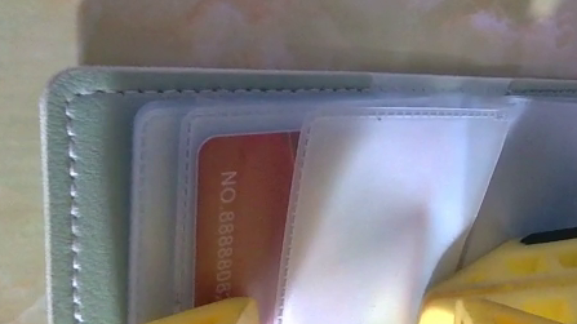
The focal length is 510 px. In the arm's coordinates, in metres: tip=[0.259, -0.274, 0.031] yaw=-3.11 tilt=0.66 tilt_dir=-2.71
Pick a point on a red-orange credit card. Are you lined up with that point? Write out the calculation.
Red-orange credit card: pixel (243, 213)
Where the gripper would land if it went straight down: (326, 268)
Error right in the picture ≈ -0.017 m
Error up in the picture ≈ 0.018 m
Picture right, in the arm's axes = (cos(yaw), sin(yaw)) = (cos(-3.11), sin(-3.11)) = (-1.000, -0.032)
Picture up, in the arm's axes = (-sin(yaw), cos(yaw)) = (0.032, -1.000)
Move = error right × picture right + error up × picture up = -0.017 × (-1.000, -0.032) + 0.018 × (0.032, -1.000) = (0.018, -0.017) m
Goal = tip + move = (0.259, -0.274) + (0.018, -0.017) = (0.277, -0.291) m
Distance to move = √(0.018² + (-0.017)²) = 0.025 m
Lined up (within 0.02 m)? 0.025 ≥ 0.02, so no
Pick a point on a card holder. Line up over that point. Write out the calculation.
Card holder: pixel (89, 213)
Where the gripper would land if it went straight down: (326, 268)
Error right in the picture ≈ -0.040 m
Error up in the picture ≈ 0.022 m
Picture right, in the arm's axes = (cos(yaw), sin(yaw)) = (cos(-3.11), sin(-3.11)) = (-1.000, -0.032)
Picture up, in the arm's axes = (-sin(yaw), cos(yaw)) = (0.032, -1.000)
Move = error right × picture right + error up × picture up = -0.040 × (-1.000, -0.032) + 0.022 × (0.032, -1.000) = (0.041, -0.021) m
Goal = tip + move = (0.259, -0.274) + (0.041, -0.021) = (0.300, -0.295) m
Distance to move = √(0.041² + (-0.021)²) = 0.046 m
Lined up before the move (within 0.02 m)? 0.046 ≥ 0.02, so no
